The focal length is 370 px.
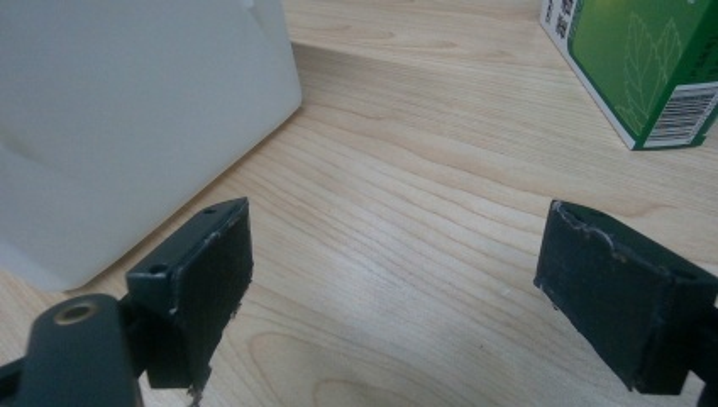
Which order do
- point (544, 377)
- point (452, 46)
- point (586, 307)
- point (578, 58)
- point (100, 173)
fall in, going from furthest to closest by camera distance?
point (452, 46), point (578, 58), point (100, 173), point (544, 377), point (586, 307)

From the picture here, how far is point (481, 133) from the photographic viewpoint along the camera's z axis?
0.190 metres

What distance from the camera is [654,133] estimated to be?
15.9 centimetres

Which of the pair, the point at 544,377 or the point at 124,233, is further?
the point at 124,233

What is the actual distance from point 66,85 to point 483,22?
262 mm

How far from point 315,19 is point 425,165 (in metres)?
0.207

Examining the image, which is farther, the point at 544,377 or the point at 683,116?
the point at 683,116

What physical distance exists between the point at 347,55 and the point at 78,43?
179mm

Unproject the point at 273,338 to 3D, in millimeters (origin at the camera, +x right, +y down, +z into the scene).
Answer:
(-30, 48, 131)

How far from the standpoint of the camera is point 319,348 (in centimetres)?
12.6

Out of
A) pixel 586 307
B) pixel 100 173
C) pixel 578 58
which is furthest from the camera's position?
pixel 578 58

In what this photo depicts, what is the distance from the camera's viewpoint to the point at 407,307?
0.132m

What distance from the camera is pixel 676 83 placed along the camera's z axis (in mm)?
142

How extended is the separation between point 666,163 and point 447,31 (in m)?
0.170

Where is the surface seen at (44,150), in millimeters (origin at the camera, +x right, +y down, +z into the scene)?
(-102, -17, 119)

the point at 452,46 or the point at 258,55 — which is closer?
the point at 258,55

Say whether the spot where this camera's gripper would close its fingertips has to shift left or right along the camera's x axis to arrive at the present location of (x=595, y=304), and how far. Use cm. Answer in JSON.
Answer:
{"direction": "right", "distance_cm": 4.0}

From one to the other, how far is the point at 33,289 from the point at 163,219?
6.0 centimetres

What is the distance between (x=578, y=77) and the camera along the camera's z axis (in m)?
0.210

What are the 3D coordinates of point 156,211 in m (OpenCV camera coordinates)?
(-0.090, 0.004, 0.164)

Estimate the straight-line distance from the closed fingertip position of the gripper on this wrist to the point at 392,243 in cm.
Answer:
4.1

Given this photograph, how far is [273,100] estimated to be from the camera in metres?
0.197

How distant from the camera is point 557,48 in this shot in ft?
0.759

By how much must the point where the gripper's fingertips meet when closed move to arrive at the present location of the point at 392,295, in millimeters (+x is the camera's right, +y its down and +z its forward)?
(4, 28, 24)

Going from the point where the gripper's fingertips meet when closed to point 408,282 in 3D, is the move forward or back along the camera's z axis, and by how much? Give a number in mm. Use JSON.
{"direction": "forward", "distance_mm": 27}

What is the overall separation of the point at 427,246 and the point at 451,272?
1.4 centimetres

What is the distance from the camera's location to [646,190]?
153mm
